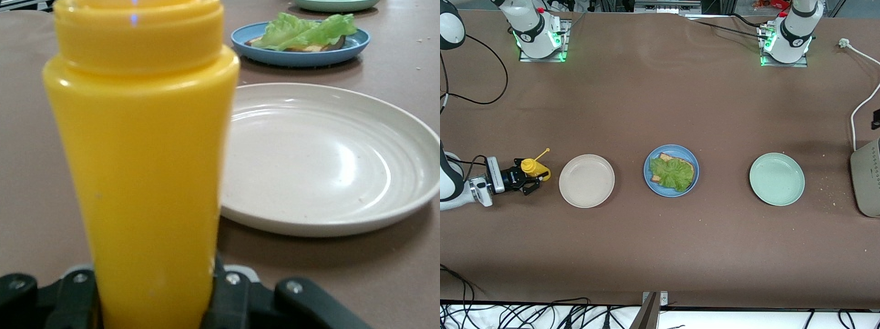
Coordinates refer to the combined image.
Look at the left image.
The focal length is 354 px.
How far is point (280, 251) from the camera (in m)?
0.197
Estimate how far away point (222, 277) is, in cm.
11.6
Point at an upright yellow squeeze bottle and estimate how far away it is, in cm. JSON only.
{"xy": [140, 140], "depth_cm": 7.3}
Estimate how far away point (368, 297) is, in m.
0.170
